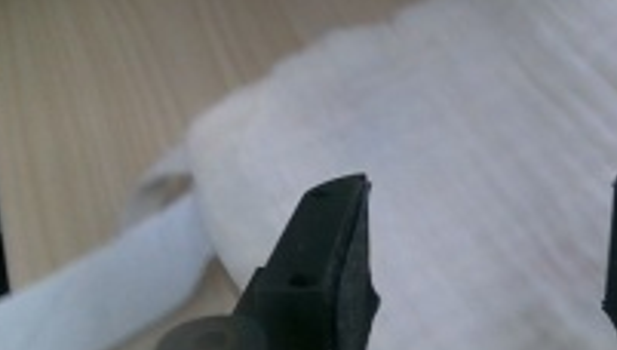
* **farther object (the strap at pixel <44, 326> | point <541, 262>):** The strap at pixel <44, 326>.
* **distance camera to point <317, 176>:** 193 millimetres.
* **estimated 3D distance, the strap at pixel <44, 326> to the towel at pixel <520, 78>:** 150 millimetres.
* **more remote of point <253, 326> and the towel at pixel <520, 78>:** The towel at pixel <520, 78>.
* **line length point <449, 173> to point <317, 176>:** 38 millimetres.
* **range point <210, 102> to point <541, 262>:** 118 millimetres.
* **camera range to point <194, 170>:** 209 millimetres.
